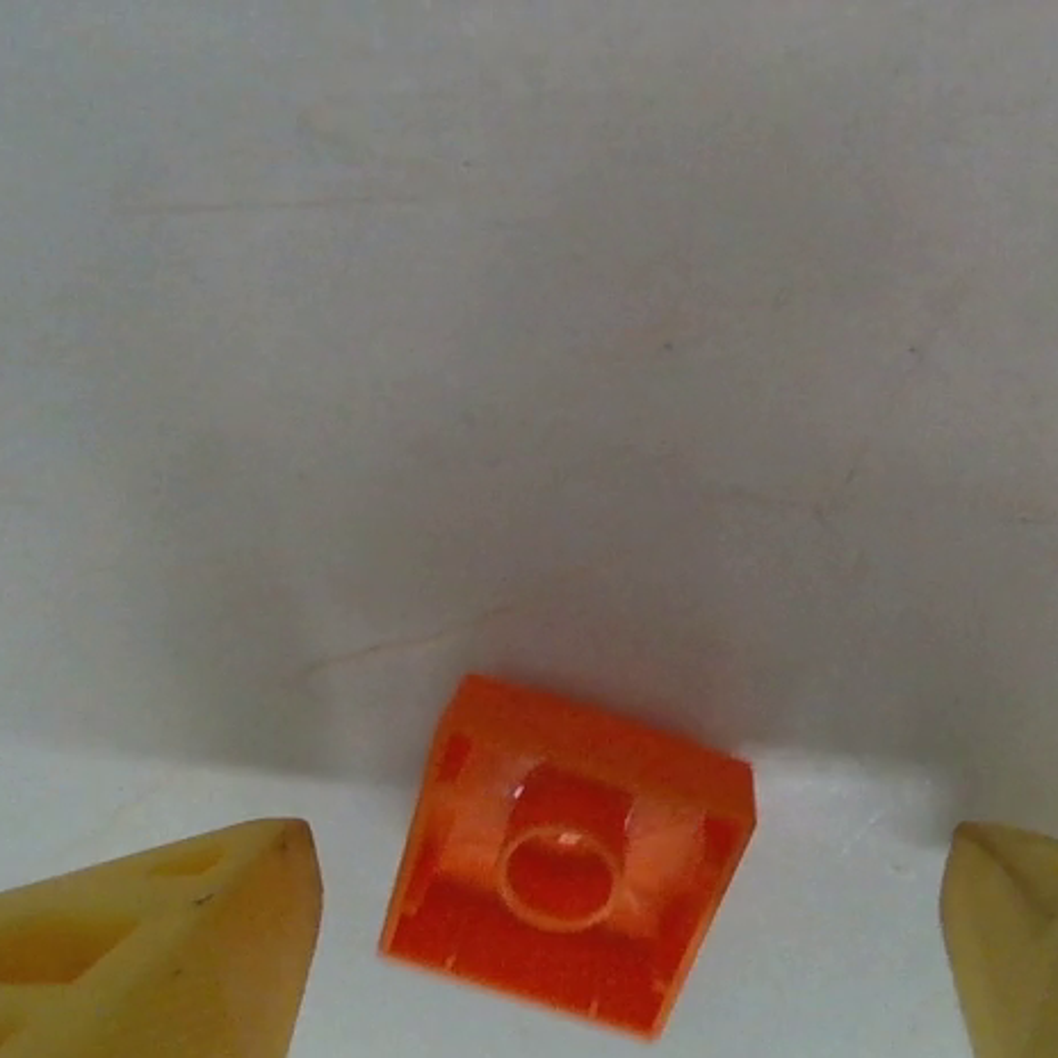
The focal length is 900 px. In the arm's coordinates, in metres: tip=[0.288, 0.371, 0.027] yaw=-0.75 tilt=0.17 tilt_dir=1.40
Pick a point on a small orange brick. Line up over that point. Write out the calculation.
Small orange brick: pixel (571, 885)
Going straight down, the gripper lands at: (633, 867)
Gap right in the picture ~ -0.006 m
Gap up in the picture ~ -0.002 m
Picture right, in the arm's axes = (cos(yaw), sin(yaw)) = (cos(-0.75), sin(-0.75)) = (0.732, -0.682)
Picture up, in the arm's axes = (-sin(yaw), cos(yaw)) = (0.682, 0.732)
Move = gap right * picture right + gap up * picture up = -0.006 * (0.732, -0.682) + (-0.002) * (0.682, 0.732) = (-0.006, 0.003) m
Target = tip + move = (0.288, 0.371) + (-0.006, 0.003) = (0.282, 0.374) m
Distance to move = sqrt((-0.006)**2 + 0.003**2) = 0.007 m
Lined up already (within 0.02 m)? 0.007 < 0.02, so yes
